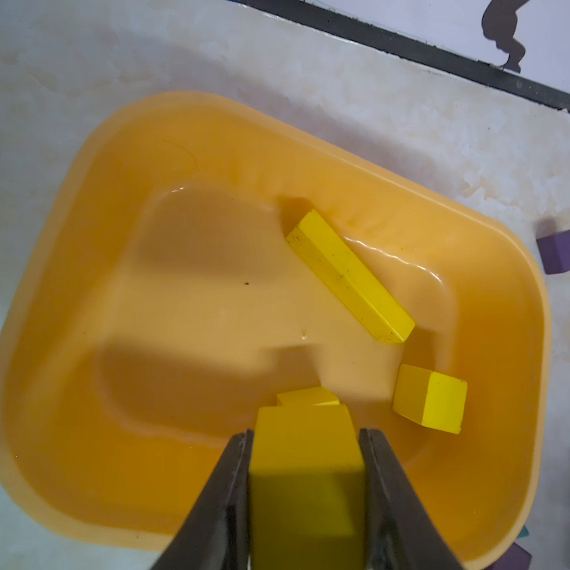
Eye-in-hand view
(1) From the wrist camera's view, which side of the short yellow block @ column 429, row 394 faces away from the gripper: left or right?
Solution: Right
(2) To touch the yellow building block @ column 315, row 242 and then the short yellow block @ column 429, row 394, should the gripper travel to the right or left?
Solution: Right
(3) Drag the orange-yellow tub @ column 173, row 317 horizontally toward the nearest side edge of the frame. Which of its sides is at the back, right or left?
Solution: Right
